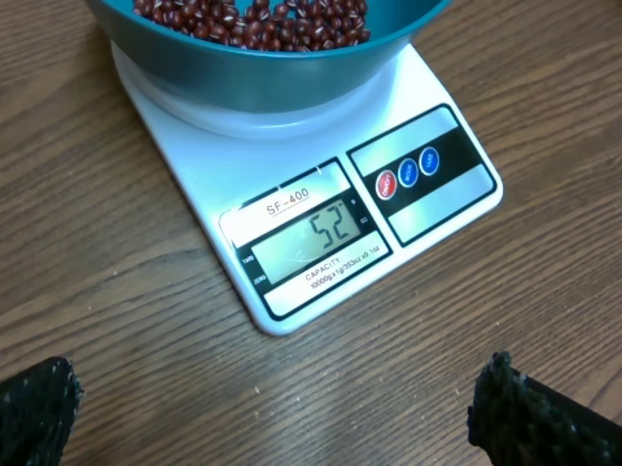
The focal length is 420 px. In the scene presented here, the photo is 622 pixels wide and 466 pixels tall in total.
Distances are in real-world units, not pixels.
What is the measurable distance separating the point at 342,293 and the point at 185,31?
0.465 ft

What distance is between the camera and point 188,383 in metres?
0.19

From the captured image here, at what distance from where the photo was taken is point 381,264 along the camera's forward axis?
0.675 feet

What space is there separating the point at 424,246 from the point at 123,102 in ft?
0.58

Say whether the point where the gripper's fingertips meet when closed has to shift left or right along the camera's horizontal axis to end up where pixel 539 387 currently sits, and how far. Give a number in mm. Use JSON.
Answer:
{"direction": "right", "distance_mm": 50}

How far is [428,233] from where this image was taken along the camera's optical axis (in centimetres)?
21.5

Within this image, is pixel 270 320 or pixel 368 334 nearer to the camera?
pixel 270 320

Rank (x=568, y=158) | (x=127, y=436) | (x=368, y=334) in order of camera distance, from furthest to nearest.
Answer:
1. (x=568, y=158)
2. (x=368, y=334)
3. (x=127, y=436)

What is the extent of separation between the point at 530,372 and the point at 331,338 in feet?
0.34

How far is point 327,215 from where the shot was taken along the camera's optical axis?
0.20m

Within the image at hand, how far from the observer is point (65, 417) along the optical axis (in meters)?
0.09

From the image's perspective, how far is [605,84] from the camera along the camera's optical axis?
28.8 cm

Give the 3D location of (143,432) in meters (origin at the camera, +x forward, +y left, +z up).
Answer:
(0.178, 0.073, -0.087)

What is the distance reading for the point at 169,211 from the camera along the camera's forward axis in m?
0.21

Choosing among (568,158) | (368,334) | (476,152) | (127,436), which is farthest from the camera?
(568,158)

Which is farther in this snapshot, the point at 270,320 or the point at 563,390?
the point at 563,390

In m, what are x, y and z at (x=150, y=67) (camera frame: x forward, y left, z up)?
(0.157, 0.061, 0.063)

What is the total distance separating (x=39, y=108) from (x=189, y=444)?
0.611 feet

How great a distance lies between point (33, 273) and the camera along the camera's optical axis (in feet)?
0.62

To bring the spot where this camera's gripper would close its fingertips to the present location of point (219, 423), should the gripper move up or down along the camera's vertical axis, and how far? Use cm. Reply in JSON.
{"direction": "down", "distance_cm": 5.1}

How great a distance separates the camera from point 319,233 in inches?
7.91

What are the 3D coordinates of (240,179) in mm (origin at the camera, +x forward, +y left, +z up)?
(198, 34, 25)

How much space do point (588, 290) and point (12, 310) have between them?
294 mm

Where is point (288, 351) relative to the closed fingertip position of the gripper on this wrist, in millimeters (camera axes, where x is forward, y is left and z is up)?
(105, 4, -22)

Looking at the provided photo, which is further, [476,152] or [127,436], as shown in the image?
[476,152]

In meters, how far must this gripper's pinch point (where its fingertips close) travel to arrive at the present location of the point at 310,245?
0.11

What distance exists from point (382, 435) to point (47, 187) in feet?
0.66
